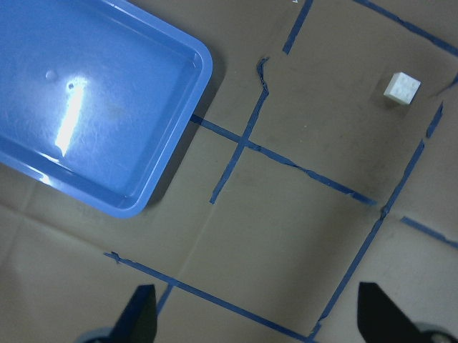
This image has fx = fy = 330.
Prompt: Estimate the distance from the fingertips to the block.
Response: roughly 15.8 inches

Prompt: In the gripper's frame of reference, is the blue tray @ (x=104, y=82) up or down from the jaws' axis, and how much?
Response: 5.8 inches up

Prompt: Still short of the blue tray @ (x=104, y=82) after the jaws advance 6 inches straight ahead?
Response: yes

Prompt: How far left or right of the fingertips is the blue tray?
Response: 7.4 inches to the left

